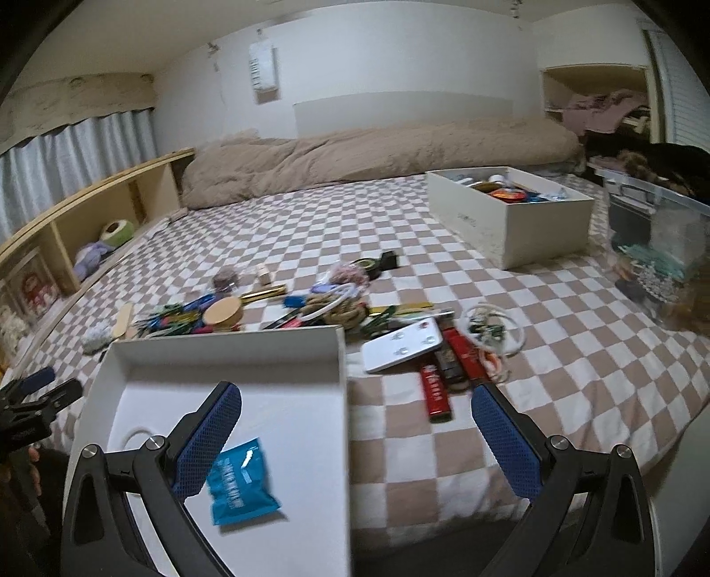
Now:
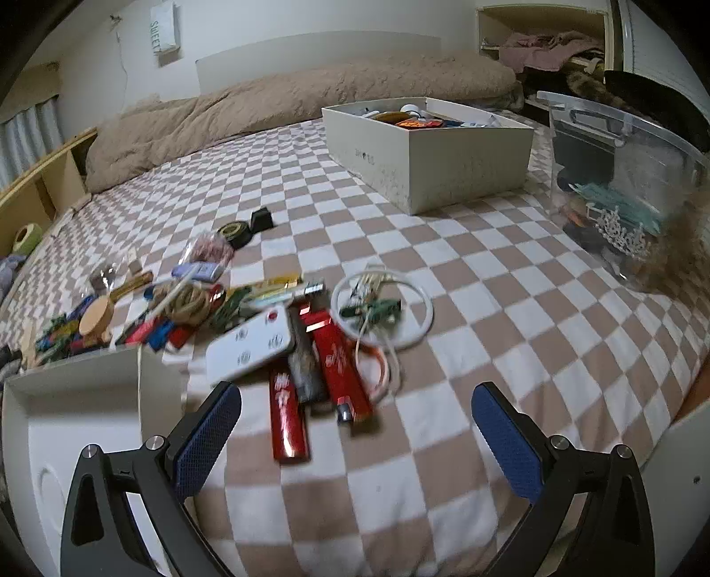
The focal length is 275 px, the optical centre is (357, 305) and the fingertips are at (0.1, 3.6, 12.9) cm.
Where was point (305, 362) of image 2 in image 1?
[448, 356]
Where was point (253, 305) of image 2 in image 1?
[400, 319]
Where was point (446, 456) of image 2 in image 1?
[539, 419]
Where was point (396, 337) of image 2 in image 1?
[502, 348]
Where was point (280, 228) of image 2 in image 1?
[404, 269]
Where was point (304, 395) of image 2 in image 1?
[448, 376]
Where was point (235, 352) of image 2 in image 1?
[392, 348]
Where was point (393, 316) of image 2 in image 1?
[498, 336]
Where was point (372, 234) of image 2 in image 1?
[477, 281]
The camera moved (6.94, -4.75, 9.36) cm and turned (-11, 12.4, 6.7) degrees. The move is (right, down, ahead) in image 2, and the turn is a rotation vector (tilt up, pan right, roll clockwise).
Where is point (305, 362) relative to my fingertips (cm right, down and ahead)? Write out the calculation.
Same point in image 1: (448, 356)
Lens distortion: too large to triangulate
Depth by eye ≈ 17.7 cm
Right of the camera ≈ -3.5 cm
Down from the camera ≈ 3.8 cm
From the fingertips = (right, down, depth) - fingertips = (-3.5, 3.8, 17.7) - (0.1, 3.6, 12.9) = (-3.6, 0.2, 4.8) cm
Between the fingers? no
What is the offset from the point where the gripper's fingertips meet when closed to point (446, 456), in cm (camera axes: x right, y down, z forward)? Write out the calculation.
Same point in image 1: (539, 419)
Lens distortion: noticeable, but triangulation still works here
Corrected for the turn = (539, 419) rotated by (11, -12.4, -6.7) degrees = (464, 337)
Shift in y = 337 - 456 = -119 px
Pixels from centre = 337 - 305 = 32 px
Depth = (focal length · move down - pixels from centre · move ahead) / shift = (275 · (-4.75) - 32 · 9.36) / (-119) = (-1306.25 - 299.52) / (-119) = -1605.77 / (-119) = 13.5 cm
Right of the camera ≈ 5.1 cm
Down from the camera ≈ 8.7 cm
From the fingertips = (right, down, depth) - fingertips = (5.1, 8.7, 13.5) - (0.1, 3.6, 12.9) = (5.0, 5.1, 0.6) cm
Between the fingers? no
